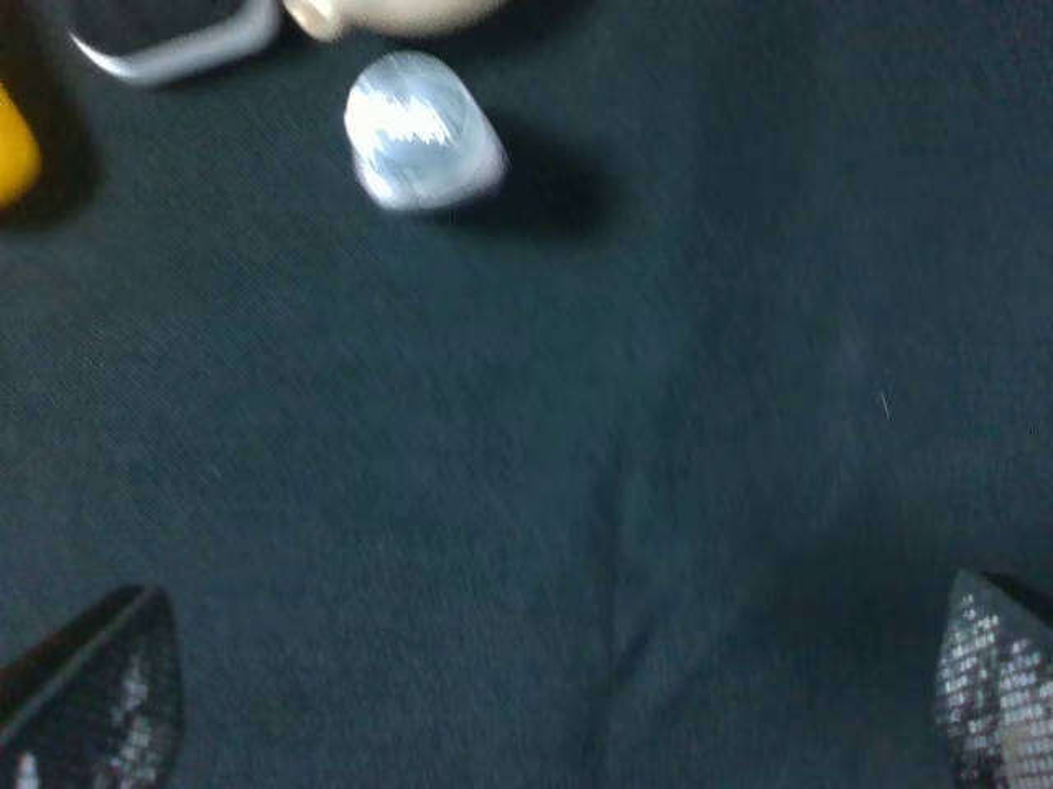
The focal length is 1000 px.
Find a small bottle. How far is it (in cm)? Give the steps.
Pixel: (425, 147)
Opposite edges: (354, 165), (477, 104)
Apparent size = √((477 − 354)² + (165 − 104)²) = 137 px
True size ≈ 3.8 cm
Depth = focal length × true size ÷ apparent size = 1000 × 3.8 ÷ 137 = 27.7 cm
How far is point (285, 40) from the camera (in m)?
0.332
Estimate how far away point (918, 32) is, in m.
0.345
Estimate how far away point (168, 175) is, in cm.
33.6
